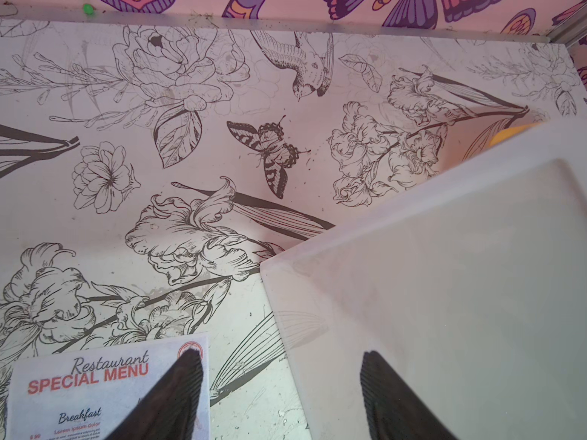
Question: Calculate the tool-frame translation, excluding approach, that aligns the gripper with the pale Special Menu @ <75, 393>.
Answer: left by 15.7 cm / down by 10.8 cm

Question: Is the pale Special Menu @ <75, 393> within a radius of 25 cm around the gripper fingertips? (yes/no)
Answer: yes

